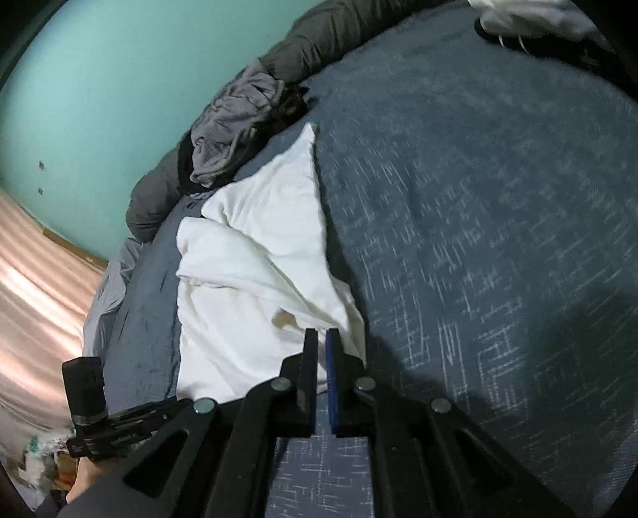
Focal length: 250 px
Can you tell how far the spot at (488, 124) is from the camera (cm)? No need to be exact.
13
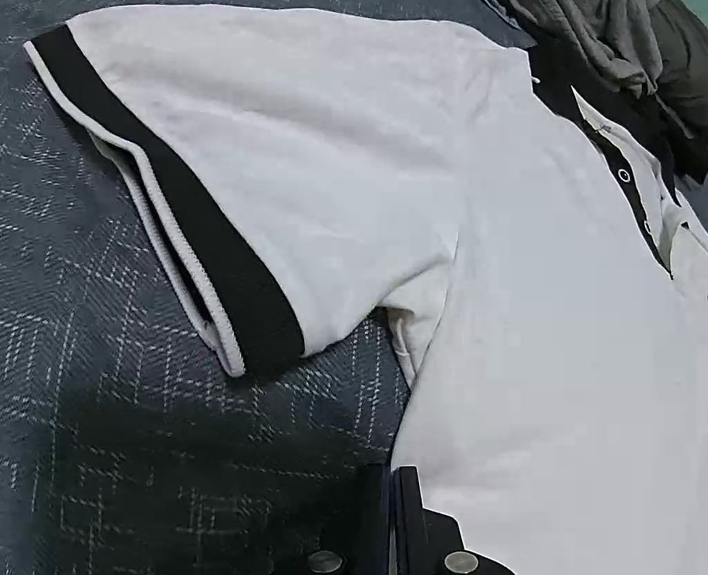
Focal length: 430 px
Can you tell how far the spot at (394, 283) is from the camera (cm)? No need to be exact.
11
